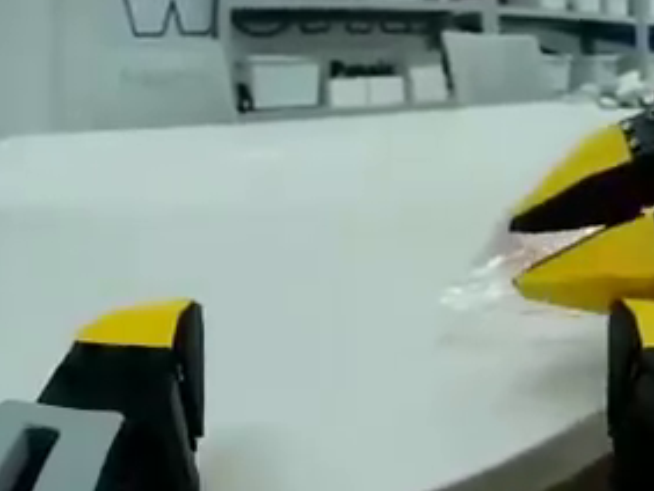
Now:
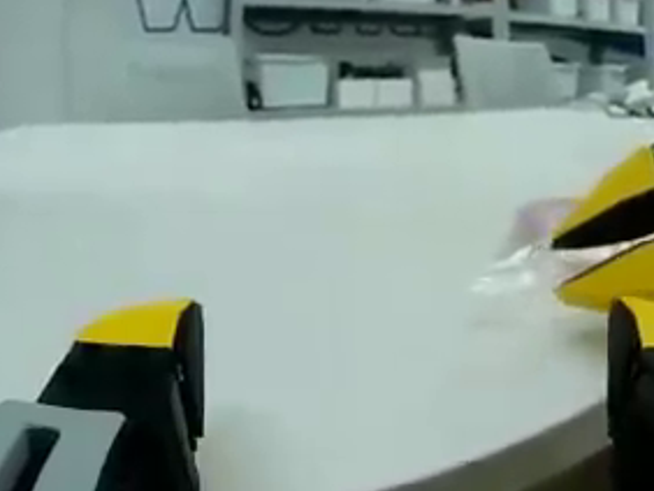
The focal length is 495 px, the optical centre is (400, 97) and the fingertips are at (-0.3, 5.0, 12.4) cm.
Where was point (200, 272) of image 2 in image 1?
[194, 276]
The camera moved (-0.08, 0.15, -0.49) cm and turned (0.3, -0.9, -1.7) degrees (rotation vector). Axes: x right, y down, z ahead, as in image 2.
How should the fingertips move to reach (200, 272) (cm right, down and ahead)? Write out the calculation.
Match in image 1: (194, 276)
Lens distortion: too large to triangulate
Estimated depth ≈ 21.1 cm
Right of the camera ≈ -9.5 cm
Down from the camera ≈ 8.3 cm
From the fingertips = (right, down, depth) - fingertips = (-9.5, 8.3, 21.1) - (-0.3, 5.0, 12.4) = (-9.2, 3.3, 8.7) cm
If I closed now, would that point be between the fingertips? no
